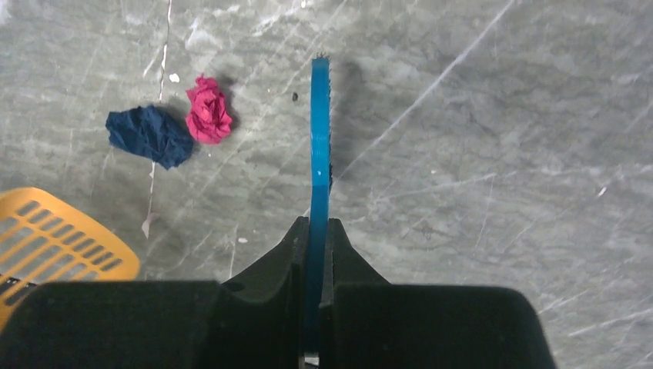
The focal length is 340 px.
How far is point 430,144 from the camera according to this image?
246 mm

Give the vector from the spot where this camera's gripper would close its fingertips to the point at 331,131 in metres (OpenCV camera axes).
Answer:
(0.005, -0.056, 0.098)

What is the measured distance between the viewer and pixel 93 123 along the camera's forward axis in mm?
257

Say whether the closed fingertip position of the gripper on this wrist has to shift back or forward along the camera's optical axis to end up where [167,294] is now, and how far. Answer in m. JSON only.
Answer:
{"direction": "back", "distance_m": 0.115}

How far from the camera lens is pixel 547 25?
20.8 cm

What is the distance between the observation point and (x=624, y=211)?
259 mm

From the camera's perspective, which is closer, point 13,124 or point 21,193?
point 21,193

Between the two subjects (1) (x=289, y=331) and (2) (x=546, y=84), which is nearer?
(1) (x=289, y=331)

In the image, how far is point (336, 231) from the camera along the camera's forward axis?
12.3cm

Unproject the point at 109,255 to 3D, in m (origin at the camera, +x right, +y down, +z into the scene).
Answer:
(-0.163, 0.053, 0.242)

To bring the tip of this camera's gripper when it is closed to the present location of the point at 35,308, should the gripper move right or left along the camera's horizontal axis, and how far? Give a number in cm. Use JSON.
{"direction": "left", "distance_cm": 2.4}

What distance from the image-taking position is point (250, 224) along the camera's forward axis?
0.944ft

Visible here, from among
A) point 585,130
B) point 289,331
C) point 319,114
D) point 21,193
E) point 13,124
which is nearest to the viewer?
point 289,331

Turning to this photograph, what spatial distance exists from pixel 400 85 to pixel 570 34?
0.360ft

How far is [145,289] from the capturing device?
0.113ft

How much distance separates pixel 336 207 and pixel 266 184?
60mm

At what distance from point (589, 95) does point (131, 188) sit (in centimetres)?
35.4

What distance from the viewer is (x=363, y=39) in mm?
218

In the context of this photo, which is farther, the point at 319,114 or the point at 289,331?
the point at 319,114

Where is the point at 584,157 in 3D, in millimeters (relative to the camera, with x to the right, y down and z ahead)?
(185, -19, 242)

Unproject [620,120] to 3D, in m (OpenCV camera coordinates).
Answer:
(0.200, -0.044, 0.230)

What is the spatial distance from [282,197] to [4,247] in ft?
0.624

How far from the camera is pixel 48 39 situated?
0.232m

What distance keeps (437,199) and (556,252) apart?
11.6 centimetres

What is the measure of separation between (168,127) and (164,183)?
0.060 meters

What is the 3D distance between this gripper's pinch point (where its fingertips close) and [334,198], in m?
0.122

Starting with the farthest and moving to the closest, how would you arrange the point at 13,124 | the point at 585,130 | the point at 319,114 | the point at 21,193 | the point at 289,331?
the point at 13,124, the point at 585,130, the point at 21,193, the point at 319,114, the point at 289,331
